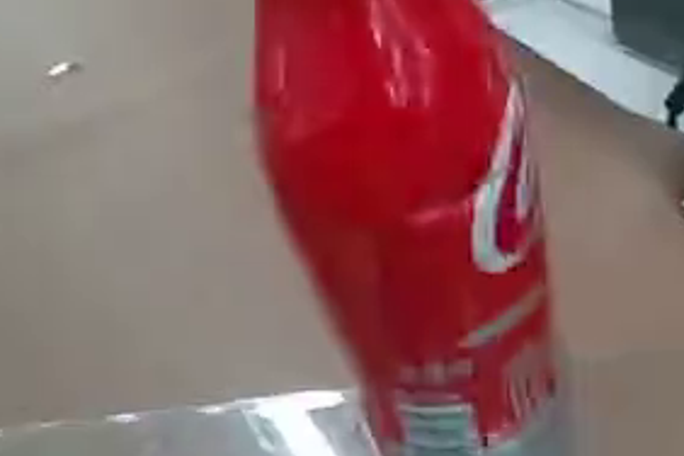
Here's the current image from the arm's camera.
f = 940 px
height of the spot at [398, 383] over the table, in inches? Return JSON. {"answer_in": 8.2}
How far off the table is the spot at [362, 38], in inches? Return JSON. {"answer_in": 11.2}
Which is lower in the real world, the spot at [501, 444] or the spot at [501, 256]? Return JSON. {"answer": "spot at [501, 444]"}
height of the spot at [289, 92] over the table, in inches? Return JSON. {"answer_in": 10.9}
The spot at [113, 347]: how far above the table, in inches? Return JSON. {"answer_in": 0.0}
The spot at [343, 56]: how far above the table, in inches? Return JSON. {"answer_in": 11.2}
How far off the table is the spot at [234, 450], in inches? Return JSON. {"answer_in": 6.0}
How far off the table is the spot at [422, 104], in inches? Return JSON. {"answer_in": 10.7}
